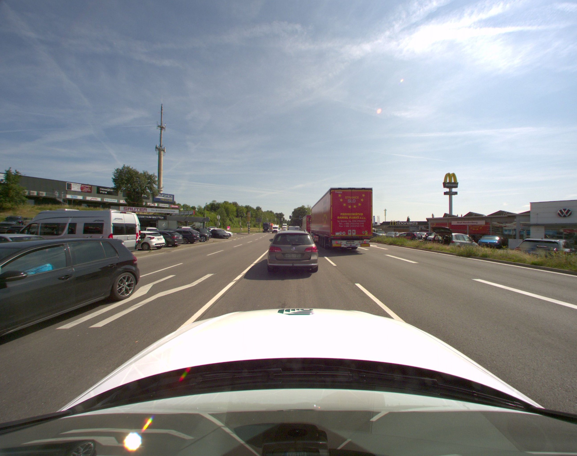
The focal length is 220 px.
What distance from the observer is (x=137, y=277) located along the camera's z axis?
17.6 ft

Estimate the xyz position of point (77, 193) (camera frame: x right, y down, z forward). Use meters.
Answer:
(-59.72, -9.16, 59.83)

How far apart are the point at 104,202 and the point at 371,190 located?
256 feet

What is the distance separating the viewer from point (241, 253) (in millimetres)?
13369

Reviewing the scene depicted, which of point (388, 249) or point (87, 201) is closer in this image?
point (388, 249)

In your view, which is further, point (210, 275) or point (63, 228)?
point (63, 228)

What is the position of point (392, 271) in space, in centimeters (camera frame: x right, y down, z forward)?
(347, 153, 753)

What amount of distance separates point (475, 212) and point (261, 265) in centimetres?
3272

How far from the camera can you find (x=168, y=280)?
676 cm

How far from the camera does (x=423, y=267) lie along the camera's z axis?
832 centimetres

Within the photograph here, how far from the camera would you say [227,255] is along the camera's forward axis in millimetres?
12733

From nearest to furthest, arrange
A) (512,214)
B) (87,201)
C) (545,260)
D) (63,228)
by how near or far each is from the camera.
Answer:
(545,260) < (63,228) < (512,214) < (87,201)

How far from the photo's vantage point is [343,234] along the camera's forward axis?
13.1 m

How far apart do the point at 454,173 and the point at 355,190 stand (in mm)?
44247

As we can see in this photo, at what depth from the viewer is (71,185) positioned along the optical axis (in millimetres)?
58917

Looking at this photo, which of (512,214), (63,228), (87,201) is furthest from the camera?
(87,201)

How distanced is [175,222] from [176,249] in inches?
803

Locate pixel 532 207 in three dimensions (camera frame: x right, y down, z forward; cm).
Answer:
(2515, -203, 2267)

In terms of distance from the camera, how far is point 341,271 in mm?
7537

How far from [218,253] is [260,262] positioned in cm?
559

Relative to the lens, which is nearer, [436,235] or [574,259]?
[574,259]

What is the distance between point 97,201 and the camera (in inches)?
2435

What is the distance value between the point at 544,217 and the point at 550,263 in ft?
71.4
